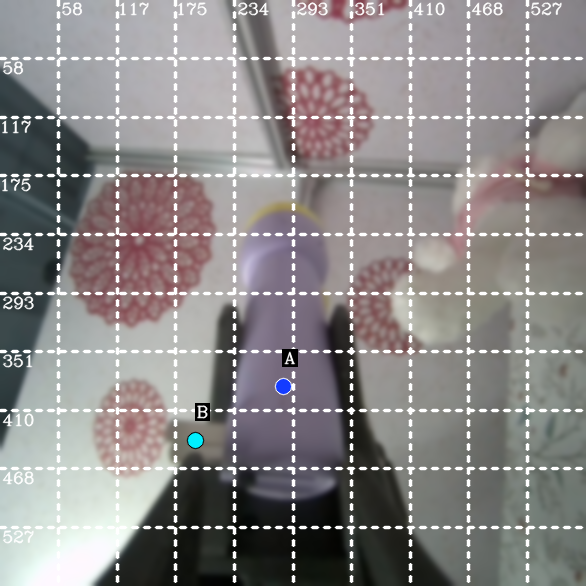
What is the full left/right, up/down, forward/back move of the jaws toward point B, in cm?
left: 2cm, up: 1cm, forward: 0cm
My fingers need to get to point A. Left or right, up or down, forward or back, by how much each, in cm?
right: 0cm, up: 2cm, forward: 1cm
